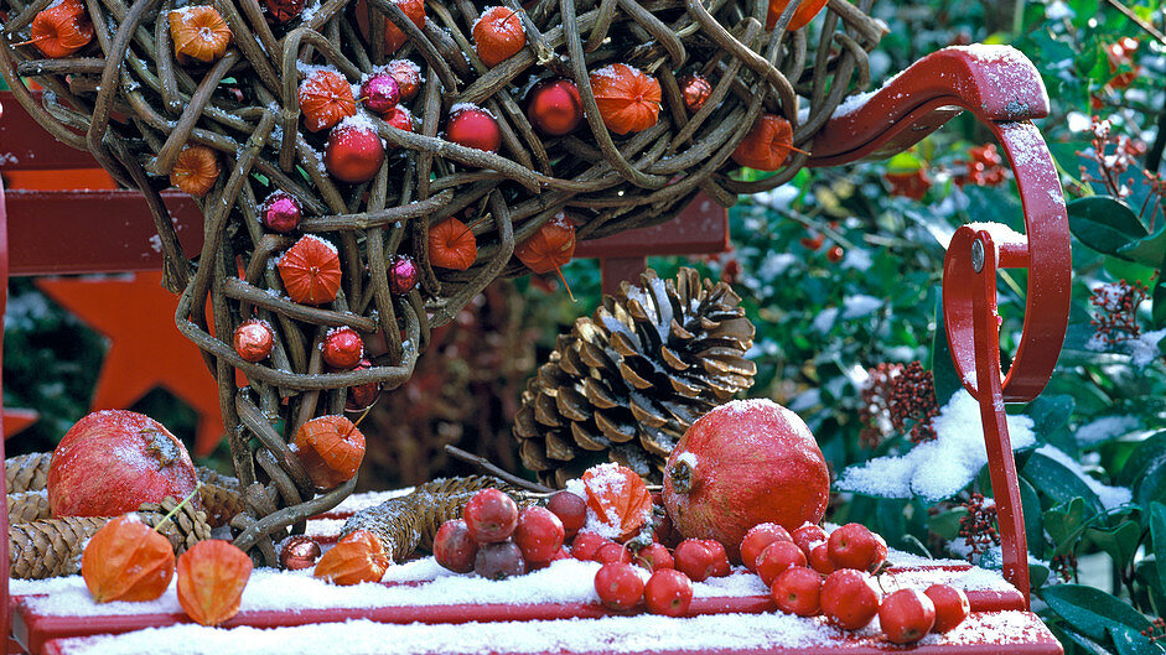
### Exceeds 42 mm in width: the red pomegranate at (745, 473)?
yes

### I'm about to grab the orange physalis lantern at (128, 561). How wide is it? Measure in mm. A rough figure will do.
Roughly 41 mm.

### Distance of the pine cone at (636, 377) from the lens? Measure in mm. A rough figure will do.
Looks like 1136 mm.

